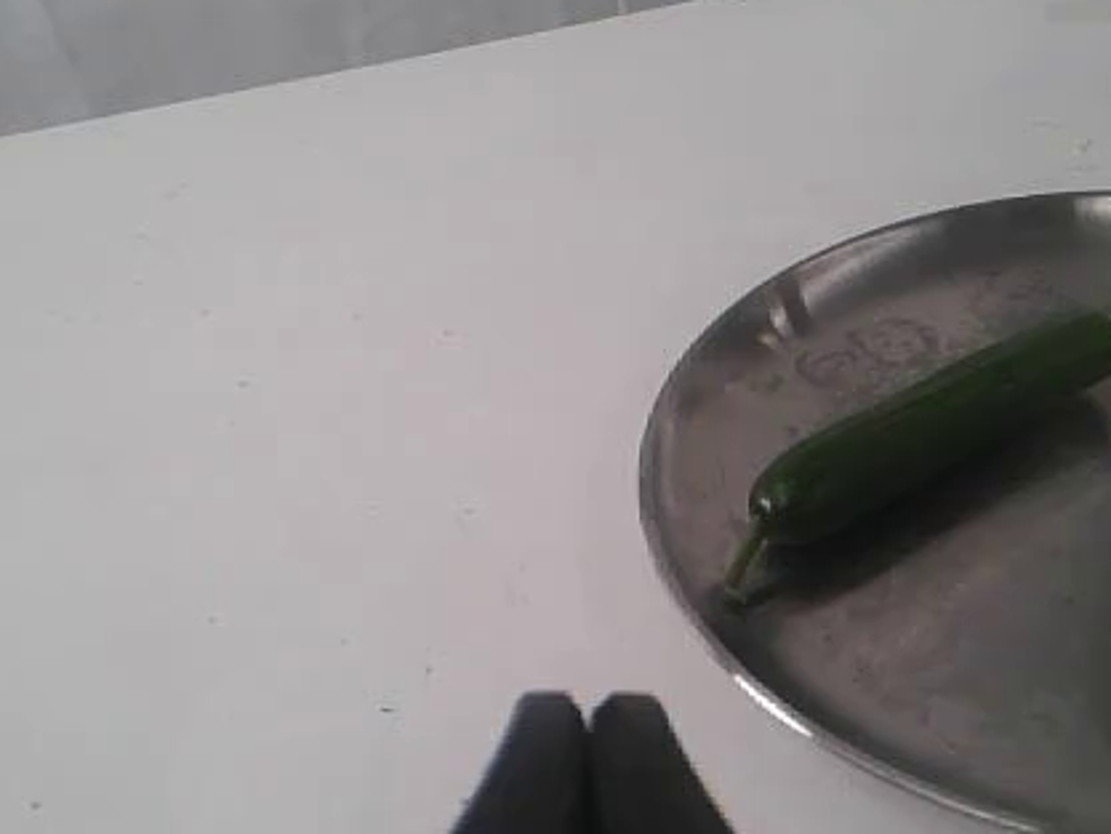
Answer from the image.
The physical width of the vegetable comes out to 21 mm.
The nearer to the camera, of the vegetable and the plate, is the plate.
